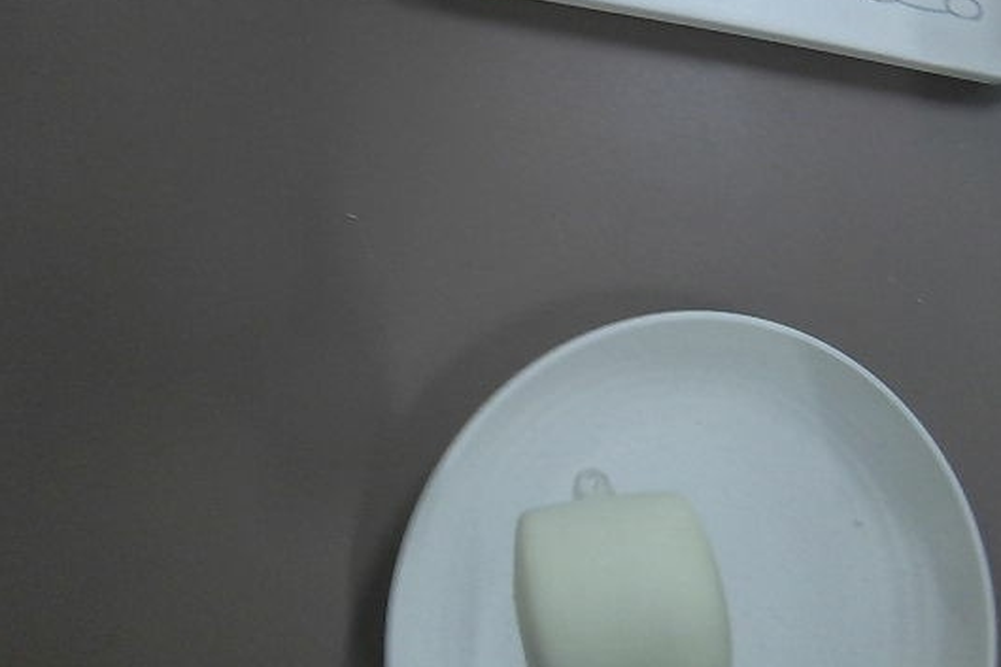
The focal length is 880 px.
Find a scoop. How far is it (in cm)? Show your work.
Position in the image: (622, 616)
Opposite edges: (516, 606), (721, 585)
Size in pixels = sqrt((721 - 516)^2 + (606 - 585)^2) = 206 px
True size: about 3.0 cm
Depth = focal length * true size / size in pixels = 880 * 3.0 / 206 = 12.8 cm
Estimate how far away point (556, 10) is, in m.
0.355
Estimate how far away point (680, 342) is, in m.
0.301
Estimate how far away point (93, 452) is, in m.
0.275
